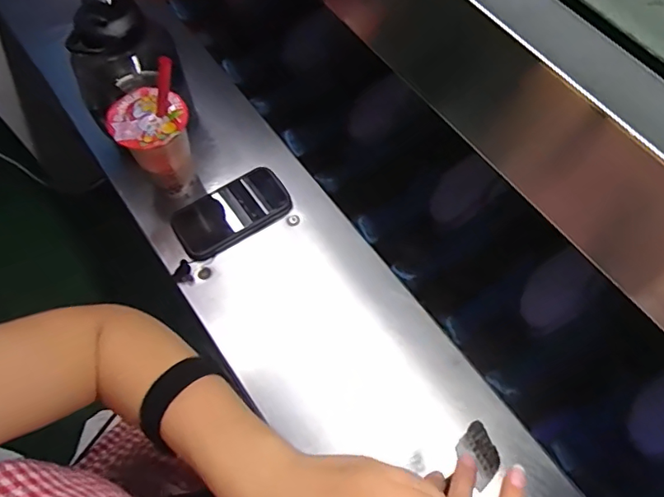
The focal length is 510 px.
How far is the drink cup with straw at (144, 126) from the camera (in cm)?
64.4
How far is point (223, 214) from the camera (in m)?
0.701
